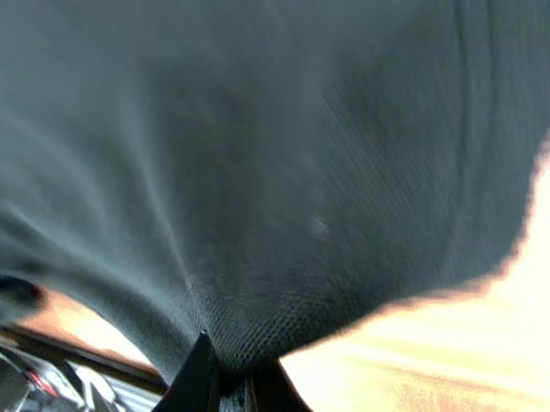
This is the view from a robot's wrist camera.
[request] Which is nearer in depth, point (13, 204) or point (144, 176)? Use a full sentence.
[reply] Of point (144, 176) and point (13, 204), the one nearer the lens is point (144, 176).
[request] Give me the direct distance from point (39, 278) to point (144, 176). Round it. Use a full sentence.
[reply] The segment joining point (39, 278) and point (144, 176) has a length of 19 centimeters.
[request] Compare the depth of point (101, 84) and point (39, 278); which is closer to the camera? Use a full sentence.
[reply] Between point (39, 278) and point (101, 84), the nearer to the camera turns out to be point (101, 84).
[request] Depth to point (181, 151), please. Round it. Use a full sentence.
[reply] Point (181, 151) has a depth from the camera of 16 centimeters.
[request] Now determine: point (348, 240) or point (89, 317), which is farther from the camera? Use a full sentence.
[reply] Of point (348, 240) and point (89, 317), the one farther from the camera is point (89, 317).
